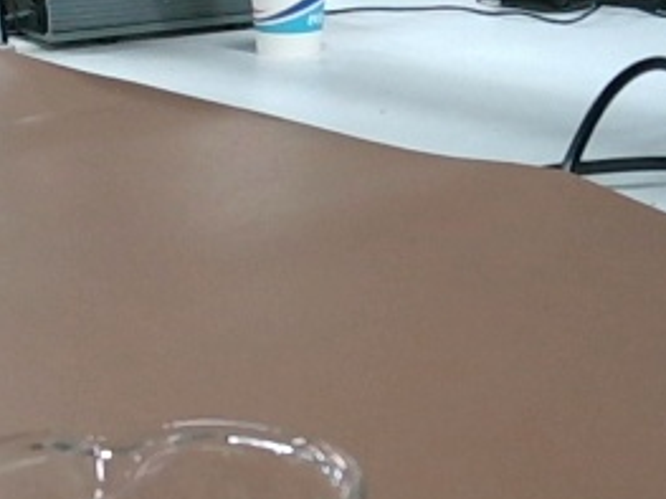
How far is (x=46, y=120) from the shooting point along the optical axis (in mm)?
523

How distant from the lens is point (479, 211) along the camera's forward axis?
383mm

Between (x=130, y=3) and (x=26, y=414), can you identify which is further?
(x=130, y=3)

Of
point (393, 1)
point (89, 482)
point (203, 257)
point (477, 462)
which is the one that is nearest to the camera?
point (89, 482)

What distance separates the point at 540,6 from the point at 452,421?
83.9 cm

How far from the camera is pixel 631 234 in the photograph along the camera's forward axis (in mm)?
363

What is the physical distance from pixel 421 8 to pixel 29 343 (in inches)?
32.23

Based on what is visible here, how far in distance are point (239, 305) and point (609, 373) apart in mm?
109

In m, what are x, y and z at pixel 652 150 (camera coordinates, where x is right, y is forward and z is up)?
(0.158, 0.506, 0.049)

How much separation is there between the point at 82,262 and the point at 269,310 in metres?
0.077

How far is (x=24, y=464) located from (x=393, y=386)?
0.123m

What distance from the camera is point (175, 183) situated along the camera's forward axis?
1.376 ft

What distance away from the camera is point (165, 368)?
0.860 ft

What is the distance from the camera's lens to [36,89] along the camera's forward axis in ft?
1.959

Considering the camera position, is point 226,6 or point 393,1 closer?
point 226,6

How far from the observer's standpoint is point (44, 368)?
261 millimetres

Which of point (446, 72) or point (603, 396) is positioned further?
point (446, 72)

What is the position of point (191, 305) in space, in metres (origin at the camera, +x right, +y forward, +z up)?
(-0.044, 0.300, -0.017)

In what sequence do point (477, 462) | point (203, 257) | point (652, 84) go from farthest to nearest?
point (652, 84) → point (203, 257) → point (477, 462)

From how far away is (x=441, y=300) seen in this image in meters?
0.306

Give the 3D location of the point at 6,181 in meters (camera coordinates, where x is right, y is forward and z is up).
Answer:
(-0.145, 0.423, 0.030)

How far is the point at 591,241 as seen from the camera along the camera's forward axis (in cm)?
35.5
